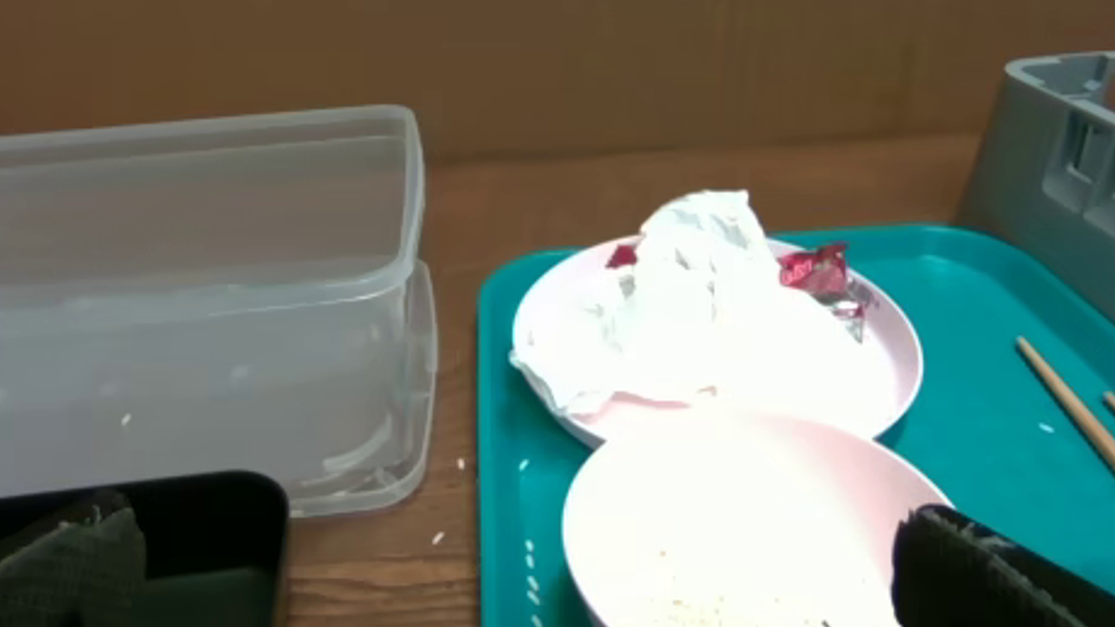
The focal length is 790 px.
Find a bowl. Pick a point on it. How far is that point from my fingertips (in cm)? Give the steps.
Where the fingertips would meet: pixel (514, 537), depth ≈ 9.5 cm
Bowl: pixel (705, 482), depth ≈ 28.4 cm
Ahead = object depth - fingertip depth = 28.4 - 9.5 = 18.9 cm
Right of the fingertips ≈ 6.7 cm
Down from the fingertips ≈ 4.7 cm
Total distance = √(ahead² + right² + down²) = √(18.9² + 6.7² + 4.7²) = 20.6 cm
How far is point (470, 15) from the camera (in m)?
0.570
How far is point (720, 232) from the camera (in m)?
0.392
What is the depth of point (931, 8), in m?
0.580
